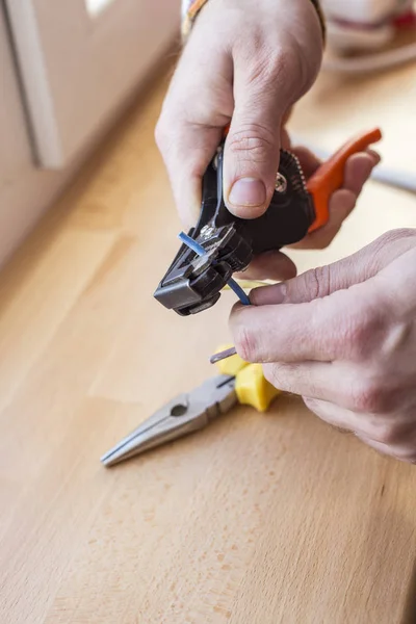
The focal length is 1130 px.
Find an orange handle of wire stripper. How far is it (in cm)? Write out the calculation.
Position in the image: (335, 176)
Opposite edges: (309, 231), (377, 128)
Apparent size = √((377 − 309)² + (231 − 128)²) = 123 px
Real size ≈ 6.5 cm
Distance = focal length × real size / apparent size = 1130 × 6.5 / 123 = 59.7 cm
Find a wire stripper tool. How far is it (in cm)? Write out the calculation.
Position in the image: (250, 235)
Opposite edges: (156, 297), (379, 131)
Apparent size = √((379 − 156)² + (297 − 131)²) = 278 px
Real size ≈ 12.7 cm
Distance = focal length × real size / apparent size = 1130 × 12.7 / 278 = 51.6 cm
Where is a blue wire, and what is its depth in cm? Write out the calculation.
Position in the image: (202, 253)
Opposite edges: (181, 232), (249, 305)
Apparent size = √((249 − 181)² + (305 − 232)²) = 100 px
Real size ≈ 4.1 cm
Distance = focal length × real size / apparent size = 1130 × 4.1 / 100 = 46.3 cm
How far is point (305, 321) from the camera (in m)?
0.447
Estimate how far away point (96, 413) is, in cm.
55.4
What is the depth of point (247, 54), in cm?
55.2
